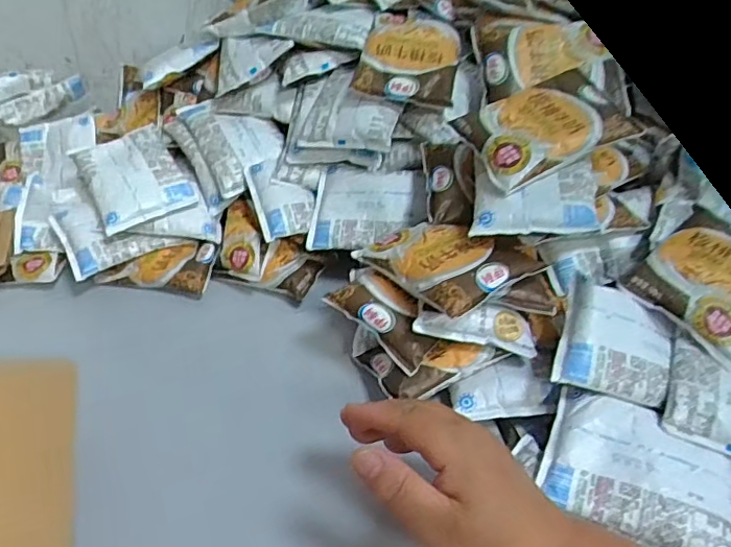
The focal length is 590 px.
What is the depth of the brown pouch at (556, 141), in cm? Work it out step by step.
Endpoints: (490, 179), (633, 118)
True span: about 12.9 cm
Span in pixels = sqrt((633 - 490)^2 + (179 - 118)^2) = 155 px
Depth = focal length * true span / span in pixels = 590 * 12.9 / 155 = 49.1 cm
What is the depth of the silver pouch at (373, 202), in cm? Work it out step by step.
Endpoints: (314, 209), (427, 209)
True span: about 11.1 cm
Span in pixels = 427 - 314 = 113 px
Depth = focal length * true span / span in pixels = 590 * 11.1 / 113 = 58.0 cm
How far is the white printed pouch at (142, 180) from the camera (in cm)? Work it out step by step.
Endpoints: (99, 217), (193, 181)
True span: about 10.8 cm
Span in pixels = sqrt((193 - 99)^2 + (217 - 181)^2) = 101 px
Depth = focal length * true span / span in pixels = 590 * 10.8 / 101 = 63.1 cm
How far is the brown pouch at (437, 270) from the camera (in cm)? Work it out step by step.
Endpoints: (352, 251), (544, 269)
True span: about 15.5 cm
Span in pixels = sqrt((544 - 352)^2 + (269 - 251)^2) = 193 px
Depth = focal length * true span / span in pixels = 590 * 15.5 / 193 = 47.4 cm
